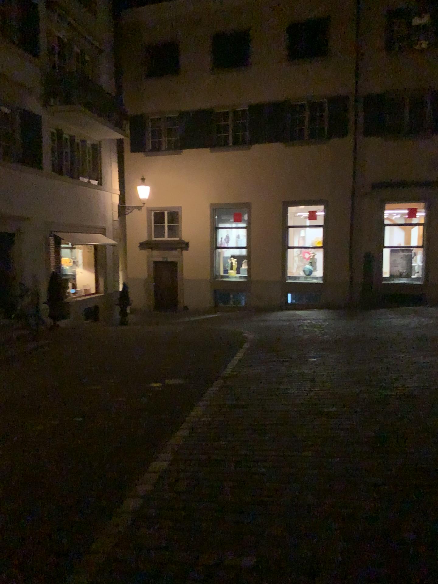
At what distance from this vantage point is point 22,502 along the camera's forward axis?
3229 mm

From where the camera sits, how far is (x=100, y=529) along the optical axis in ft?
9.43

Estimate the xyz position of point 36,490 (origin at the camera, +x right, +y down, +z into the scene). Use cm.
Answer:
(-128, 144, 341)

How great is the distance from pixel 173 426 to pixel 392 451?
2.03 m

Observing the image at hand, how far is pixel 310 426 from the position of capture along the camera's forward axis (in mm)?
4602

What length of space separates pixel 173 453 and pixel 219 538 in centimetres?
136

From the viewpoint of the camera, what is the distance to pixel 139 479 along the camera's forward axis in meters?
3.61

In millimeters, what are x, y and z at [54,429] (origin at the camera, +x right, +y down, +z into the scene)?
(-1548, 1358, 4594)

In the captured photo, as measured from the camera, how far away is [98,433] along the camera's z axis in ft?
14.9

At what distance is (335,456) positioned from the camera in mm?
3883

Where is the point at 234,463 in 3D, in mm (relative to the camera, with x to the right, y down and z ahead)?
(134, 1407, 3844)

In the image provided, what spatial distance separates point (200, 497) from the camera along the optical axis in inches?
130

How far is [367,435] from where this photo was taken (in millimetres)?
4262

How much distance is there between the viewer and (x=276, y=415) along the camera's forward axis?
4.98 metres
